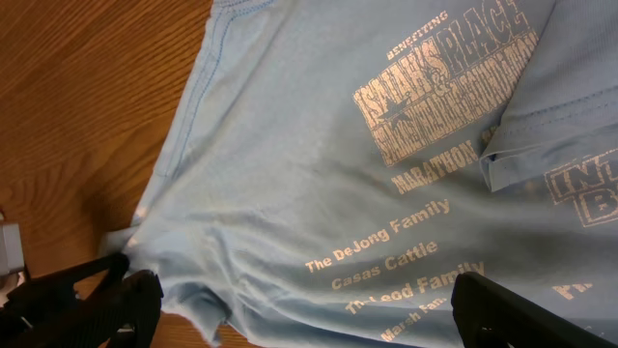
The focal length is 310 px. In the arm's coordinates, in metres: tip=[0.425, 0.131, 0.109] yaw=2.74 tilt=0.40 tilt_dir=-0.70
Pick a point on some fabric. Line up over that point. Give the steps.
Fabric: at (389, 159)
Going straight down, the gripper lands at: (376, 175)
Gap right in the image ≈ 0.007 m
Gap up in the image ≈ 0.011 m
Image right, in the arm's axes = (cos(yaw), sin(yaw)) = (cos(2.74), sin(2.74)) = (-0.920, 0.391)
Image up, in the arm's axes = (-sin(yaw), cos(yaw)) = (-0.391, -0.920)
Move = gap right * image right + gap up * image up = 0.007 * (-0.920, 0.391) + 0.011 * (-0.391, -0.920) = (-0.011, -0.007) m
Goal = tip + move = (0.425, 0.131) + (-0.011, -0.007) = (0.414, 0.124) m
Distance to move = sqrt((-0.011)^2 + (-0.007)^2) = 0.013 m
Lined up before moving (within 0.02 m)? 0.013 < 0.02, so yes
